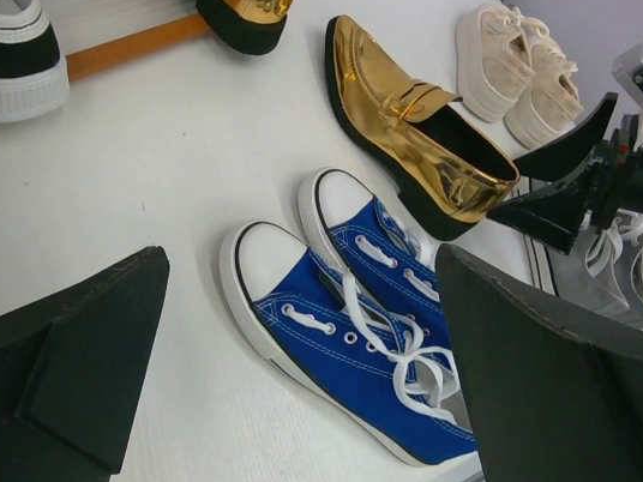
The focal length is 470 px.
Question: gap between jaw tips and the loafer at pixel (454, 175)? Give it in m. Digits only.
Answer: 0.352

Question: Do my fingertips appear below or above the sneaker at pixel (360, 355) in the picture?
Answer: above

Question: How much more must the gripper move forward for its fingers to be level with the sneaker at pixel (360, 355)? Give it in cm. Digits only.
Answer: 5.1

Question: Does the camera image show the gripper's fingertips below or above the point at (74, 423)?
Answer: above

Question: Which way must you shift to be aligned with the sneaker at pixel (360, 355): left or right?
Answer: right

